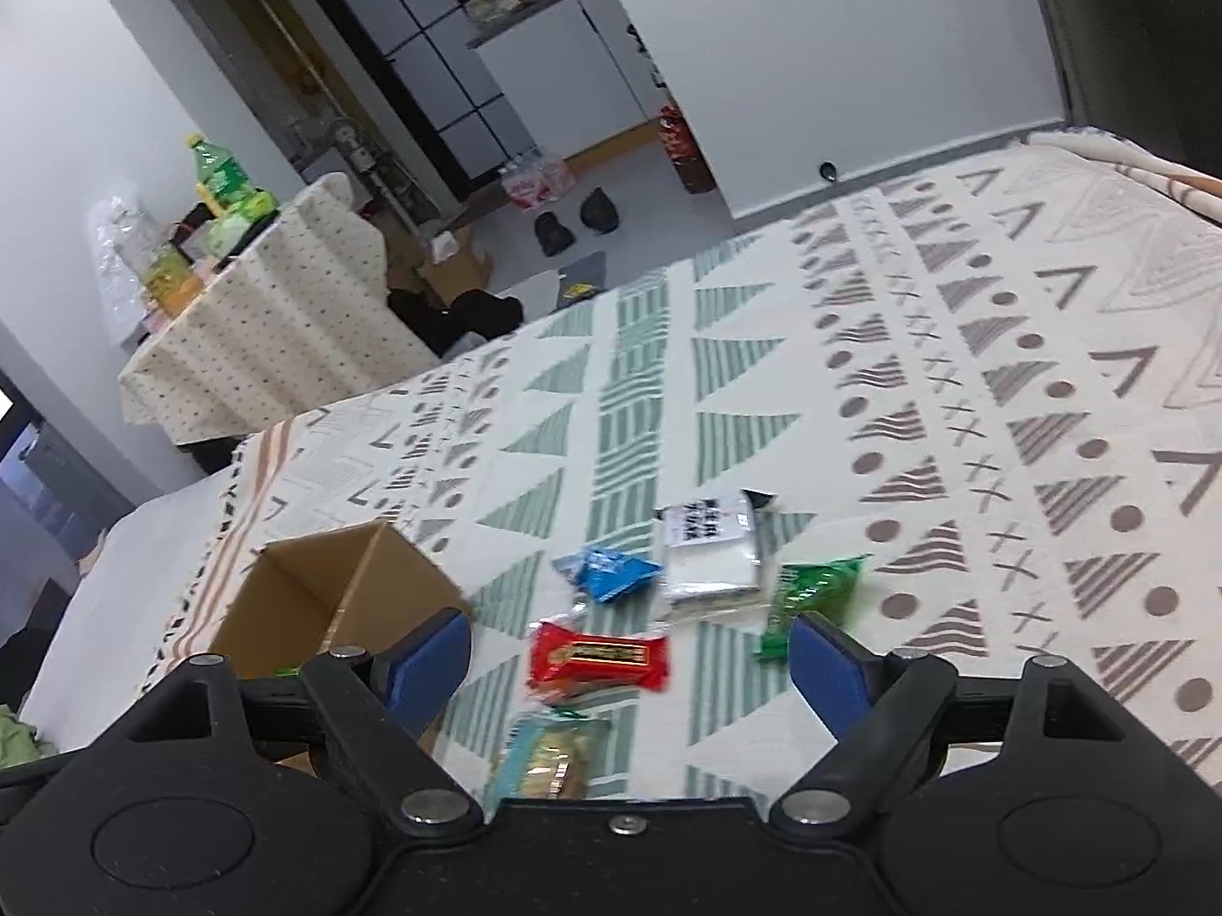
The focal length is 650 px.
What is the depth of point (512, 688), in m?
0.359
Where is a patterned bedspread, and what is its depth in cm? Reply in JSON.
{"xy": [1011, 377], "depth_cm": 32.3}
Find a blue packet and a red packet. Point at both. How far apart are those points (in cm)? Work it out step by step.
Blue packet: at (606, 574), depth: about 35.3 cm
Red packet: at (567, 657), depth: about 31.3 cm
Offset across the image: about 4.0 cm
Depth offset = 35.3 - 31.3 = 4.0 cm
Distance = sqrt(offset across the image^2 + depth offset^2) = sqrt(4.0^2 + 4.0^2) = 5.7 cm
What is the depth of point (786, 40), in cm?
117.0
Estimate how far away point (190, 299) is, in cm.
85.9
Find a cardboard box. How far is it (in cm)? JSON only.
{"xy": [359, 586], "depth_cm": 33.5}
